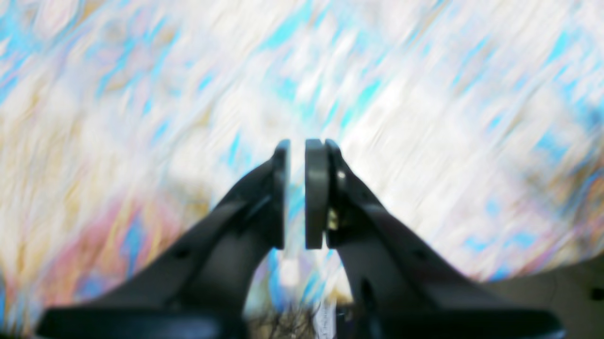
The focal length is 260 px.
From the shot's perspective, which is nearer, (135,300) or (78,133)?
(135,300)

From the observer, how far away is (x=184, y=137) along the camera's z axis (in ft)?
0.545

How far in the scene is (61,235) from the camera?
0.483ft

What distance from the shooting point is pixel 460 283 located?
0.055 meters

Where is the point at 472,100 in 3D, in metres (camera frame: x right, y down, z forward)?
(0.132, -0.057, 0.203)

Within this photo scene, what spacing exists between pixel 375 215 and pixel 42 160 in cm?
19.5

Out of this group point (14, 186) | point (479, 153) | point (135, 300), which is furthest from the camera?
point (479, 153)

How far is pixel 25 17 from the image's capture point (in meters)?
0.160

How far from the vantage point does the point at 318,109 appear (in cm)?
18.3

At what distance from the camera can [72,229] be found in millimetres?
149

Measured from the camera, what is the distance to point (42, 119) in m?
0.154

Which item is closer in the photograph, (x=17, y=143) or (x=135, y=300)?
(x=135, y=300)

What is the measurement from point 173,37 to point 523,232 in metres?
0.293

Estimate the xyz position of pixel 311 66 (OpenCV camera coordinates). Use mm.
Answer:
(3, -77, 186)

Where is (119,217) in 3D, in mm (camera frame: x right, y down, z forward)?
(-113, 27, 154)

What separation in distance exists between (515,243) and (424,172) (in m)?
0.090

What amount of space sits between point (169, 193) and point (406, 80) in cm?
18.7

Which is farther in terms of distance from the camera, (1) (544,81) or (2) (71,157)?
(1) (544,81)

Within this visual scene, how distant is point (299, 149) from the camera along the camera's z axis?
178 millimetres

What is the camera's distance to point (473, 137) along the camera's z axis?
200 mm

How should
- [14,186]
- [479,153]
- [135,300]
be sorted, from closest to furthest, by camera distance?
[135,300] → [14,186] → [479,153]

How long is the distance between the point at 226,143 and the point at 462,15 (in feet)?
0.711

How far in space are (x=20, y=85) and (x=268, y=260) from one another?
188mm
